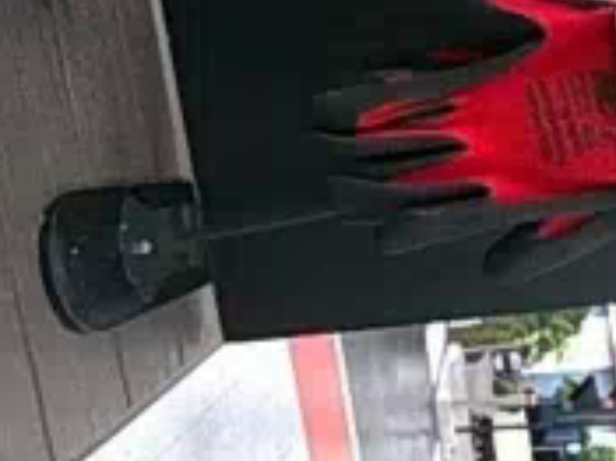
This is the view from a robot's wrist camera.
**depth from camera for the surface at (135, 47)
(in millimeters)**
520

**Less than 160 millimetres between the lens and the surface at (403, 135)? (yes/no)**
no

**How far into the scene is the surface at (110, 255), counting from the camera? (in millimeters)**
427

